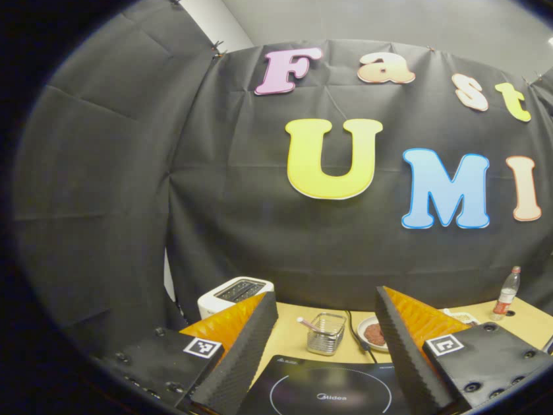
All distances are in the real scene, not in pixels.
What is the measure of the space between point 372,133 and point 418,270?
575 mm

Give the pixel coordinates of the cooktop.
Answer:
(327, 398)

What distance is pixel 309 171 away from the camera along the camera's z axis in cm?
69.8

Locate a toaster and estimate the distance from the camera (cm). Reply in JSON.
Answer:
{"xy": [234, 293], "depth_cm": 48.6}

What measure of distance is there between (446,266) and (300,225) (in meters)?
0.551

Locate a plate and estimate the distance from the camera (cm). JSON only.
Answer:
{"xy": [362, 325], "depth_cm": 51.5}

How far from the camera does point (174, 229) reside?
0.829 metres

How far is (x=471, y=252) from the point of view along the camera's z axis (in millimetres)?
488

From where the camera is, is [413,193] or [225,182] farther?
[225,182]

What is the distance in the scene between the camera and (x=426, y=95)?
581mm

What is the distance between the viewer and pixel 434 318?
2.98 inches

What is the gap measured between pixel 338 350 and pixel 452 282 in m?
0.485

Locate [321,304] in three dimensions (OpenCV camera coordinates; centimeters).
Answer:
(14.8, 41.1, 69.6)

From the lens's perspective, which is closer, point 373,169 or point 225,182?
point 373,169

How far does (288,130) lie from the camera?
741mm

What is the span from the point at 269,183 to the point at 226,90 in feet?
2.053

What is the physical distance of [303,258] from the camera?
2.309 feet

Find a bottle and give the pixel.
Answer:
(507, 293)

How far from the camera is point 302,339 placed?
49.5 cm

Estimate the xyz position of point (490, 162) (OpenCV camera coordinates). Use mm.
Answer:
(797, -194, 467)

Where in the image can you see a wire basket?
(325, 332)

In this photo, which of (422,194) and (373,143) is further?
(373,143)
